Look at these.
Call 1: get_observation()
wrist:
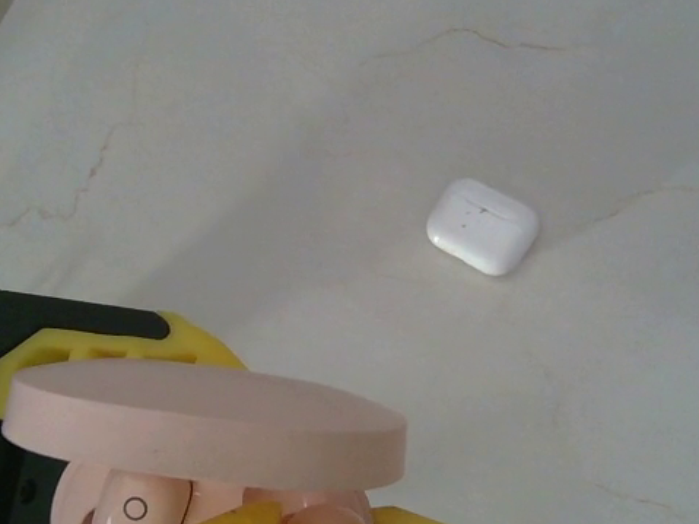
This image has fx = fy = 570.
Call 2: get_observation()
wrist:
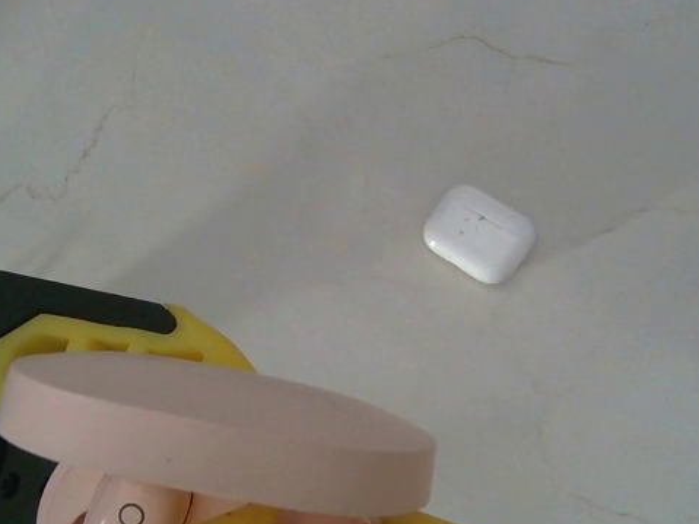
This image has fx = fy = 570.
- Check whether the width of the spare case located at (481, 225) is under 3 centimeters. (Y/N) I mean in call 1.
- N.
